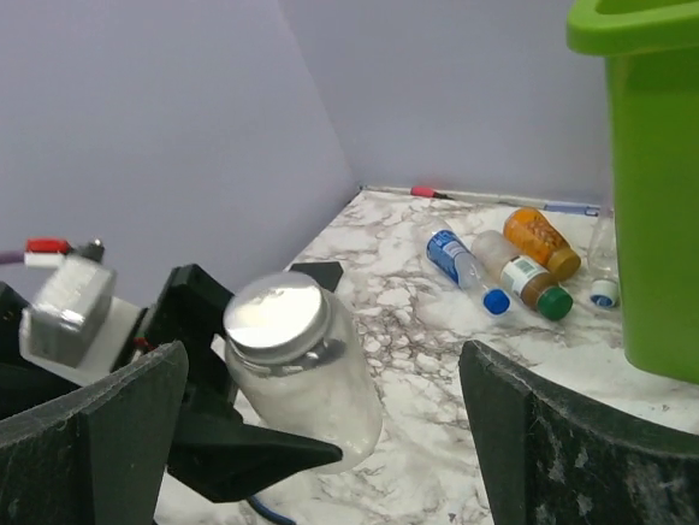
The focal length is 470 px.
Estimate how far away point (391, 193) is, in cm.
97.4
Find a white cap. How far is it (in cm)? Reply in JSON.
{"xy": [604, 292], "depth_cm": 57.2}
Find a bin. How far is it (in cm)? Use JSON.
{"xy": [661, 45], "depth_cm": 27.6}
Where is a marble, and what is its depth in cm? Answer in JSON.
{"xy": [406, 514], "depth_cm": 49.9}
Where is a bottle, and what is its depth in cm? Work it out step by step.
Location: (521, 276)
Endpoints: (509, 290), (533, 260)
Size in the image = sqrt((533 - 509)**2 + (290 - 260)**2) = 38 px
Actual size ~ 5.0 cm
Depth = focal length * actual size / size in the image = 470 * 5.0 / 38 = 61.8 cm
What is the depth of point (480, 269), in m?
0.66
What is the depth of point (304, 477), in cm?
57.7
